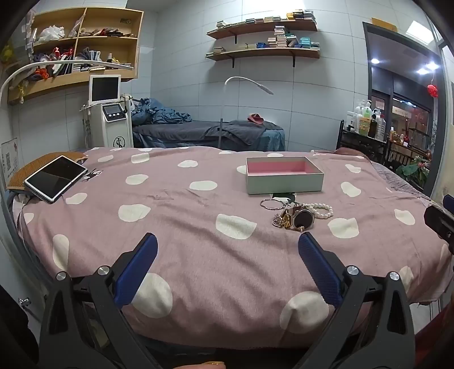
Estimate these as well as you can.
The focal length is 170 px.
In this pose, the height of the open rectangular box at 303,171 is 5.5 cm.
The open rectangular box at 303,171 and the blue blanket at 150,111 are 187.3 cm apart.
